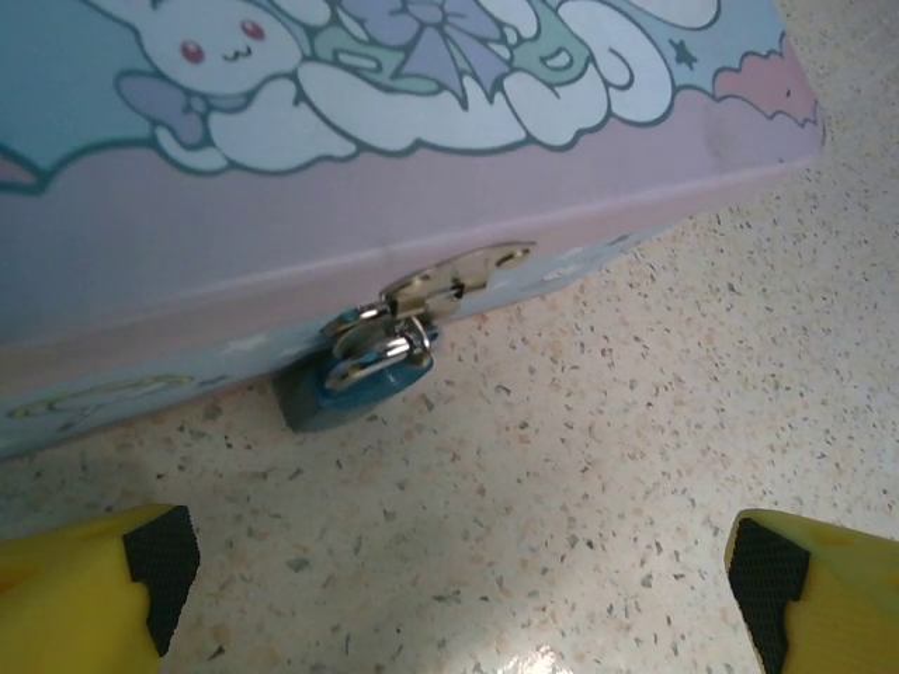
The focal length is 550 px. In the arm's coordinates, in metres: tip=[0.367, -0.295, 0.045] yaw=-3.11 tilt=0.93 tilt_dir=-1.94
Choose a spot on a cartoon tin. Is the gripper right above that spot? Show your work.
Cartoon tin: pixel (423, 156)
Going straight down, the gripper lands at: (390, 536)
Gap right in the image ~ -0.028 m (measured in the arm's xy plane; from this camera angle, the point appears right of the landing spot)
Gap up in the image ~ 0.037 m
Image right, in the arm's axes = (cos(yaw), sin(yaw)) = (cos(-3.11), sin(-3.11)) = (-1.000, -0.032)
Image up, in the arm's axes = (-sin(yaw), cos(yaw)) = (0.032, -1.000)
Move = gap right * image right + gap up * image up = -0.028 * (-1.000, -0.032) + 0.037 * (0.032, -1.000) = (0.029, -0.036) m
Goal = tip + move = (0.367, -0.295) + (0.029, -0.036) = (0.396, -0.331) m
Length of the move = sqrt(0.029**2 + (-0.036)**2) = 0.046 m
Lined up (within 0.02 m)? 0.046 >= 0.02, so no
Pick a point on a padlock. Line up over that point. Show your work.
Padlock: pixel (358, 384)
Going straight down, the gripper lands at: (390, 536)
Gap right in the image ~ -0.019 m
Gap up in the image ~ 0.025 m
Image right, in the arm's axes = (cos(yaw), sin(yaw)) = (cos(-3.11), sin(-3.11)) = (-1.000, -0.032)
Image up, in the arm's axes = (-sin(yaw), cos(yaw)) = (0.032, -1.000)
Move = gap right * image right + gap up * image up = -0.019 * (-1.000, -0.032) + 0.025 * (0.032, -1.000) = (0.020, -0.024) m
Goal = tip + move = (0.367, -0.295) + (0.020, -0.024) = (0.387, -0.319) m
Length of the move = sqrt(0.020**2 + (-0.024)**2) = 0.031 m
Lined up before the move (within 0.02 m)? 0.031 >= 0.02, so no
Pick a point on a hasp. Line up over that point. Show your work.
Hasp: pixel (457, 275)
Going straight down, the gripper lands at: (390, 536)
Gap right in the image ~ -0.017 m (measured in the arm's xy plane; from this camera angle, the point appears right of the landing spot)
Gap up in the image ~ 0.031 m
Image right, in the arm's axes = (cos(yaw), sin(yaw)) = (cos(-3.11), sin(-3.11)) = (-1.000, -0.032)
Image up, in the arm's axes = (-sin(yaw), cos(yaw)) = (0.032, -1.000)
Move = gap right * image right + gap up * image up = -0.017 * (-1.000, -0.032) + 0.031 * (0.032, -1.000) = (0.018, -0.030) m
Goal = tip + move = (0.367, -0.295) + (0.018, -0.030) = (0.385, -0.325) m
Length of the move = sqrt(0.018**2 + (-0.030)**2) = 0.035 m
Lined up before the move (within 0.02 m)? 0.035 >= 0.02, so no
